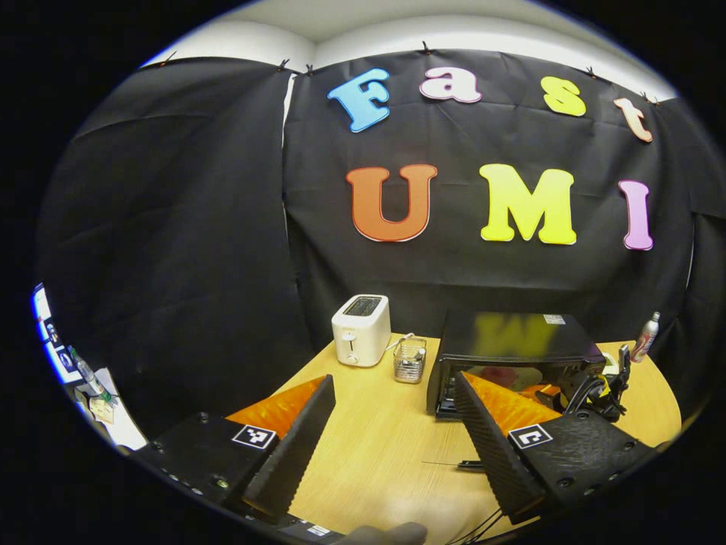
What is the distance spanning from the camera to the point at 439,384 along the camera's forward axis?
0.357m

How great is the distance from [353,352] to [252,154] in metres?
0.737

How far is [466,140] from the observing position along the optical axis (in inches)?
23.83

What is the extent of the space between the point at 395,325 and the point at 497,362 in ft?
1.720

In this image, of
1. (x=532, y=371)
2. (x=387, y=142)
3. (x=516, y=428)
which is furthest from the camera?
(x=387, y=142)

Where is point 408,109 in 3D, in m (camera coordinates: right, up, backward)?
(0.126, 0.637, -0.641)

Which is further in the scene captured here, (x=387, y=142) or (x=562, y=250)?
(x=387, y=142)

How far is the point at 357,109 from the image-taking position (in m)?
0.697

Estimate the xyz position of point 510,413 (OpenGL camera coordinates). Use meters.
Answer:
(0.064, -0.075, -0.078)

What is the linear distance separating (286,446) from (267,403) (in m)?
0.040

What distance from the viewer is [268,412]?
3.67 inches

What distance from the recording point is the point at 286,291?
0.818m

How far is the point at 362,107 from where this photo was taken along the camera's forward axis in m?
0.689

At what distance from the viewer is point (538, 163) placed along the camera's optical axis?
0.537 metres

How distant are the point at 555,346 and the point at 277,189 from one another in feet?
2.933

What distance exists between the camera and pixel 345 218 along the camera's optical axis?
796 mm

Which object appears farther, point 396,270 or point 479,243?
point 396,270

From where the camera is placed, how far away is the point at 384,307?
628mm

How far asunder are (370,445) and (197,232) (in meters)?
0.703

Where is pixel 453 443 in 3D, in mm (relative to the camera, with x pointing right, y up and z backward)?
(147, -354, -309)

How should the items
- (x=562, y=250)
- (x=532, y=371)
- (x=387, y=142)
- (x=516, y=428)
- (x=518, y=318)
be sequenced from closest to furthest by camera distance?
(x=516, y=428) < (x=532, y=371) < (x=518, y=318) < (x=562, y=250) < (x=387, y=142)

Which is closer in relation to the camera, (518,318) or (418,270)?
(518,318)

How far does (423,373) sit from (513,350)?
26.9cm
